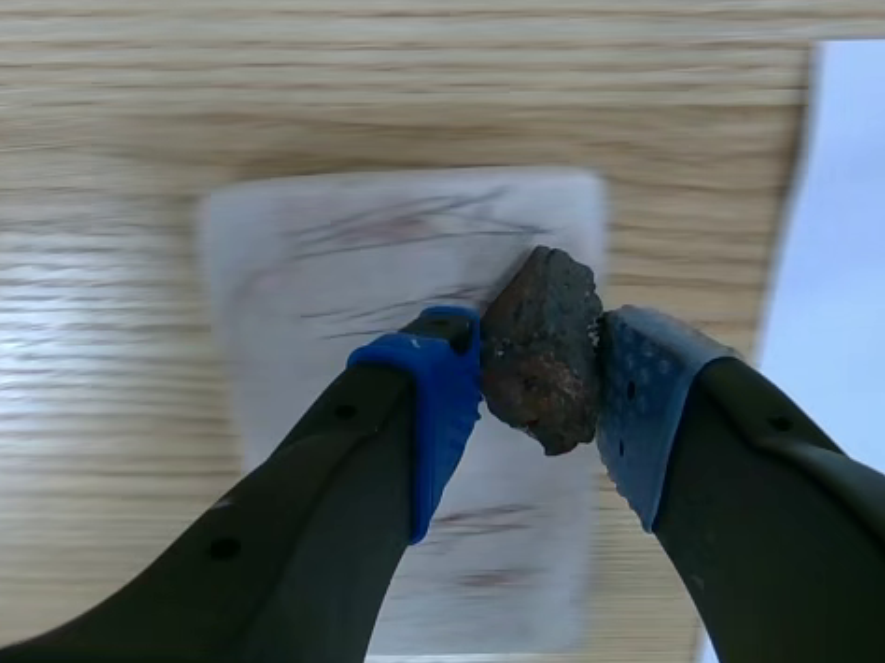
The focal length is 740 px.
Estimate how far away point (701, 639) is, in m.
0.166
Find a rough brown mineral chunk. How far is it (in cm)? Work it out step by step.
Pixel: (538, 380)
Edge pixels: (481, 349), (595, 352)
Size in the image = sqrt((595 - 481)^2 + (352 - 349)^2) = 114 px
Actual size: about 2.0 cm
Depth = focal length * actual size / size in the image = 740 * 2.0 / 114 = 13.0 cm
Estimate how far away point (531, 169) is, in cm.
11.0
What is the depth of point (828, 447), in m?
0.091
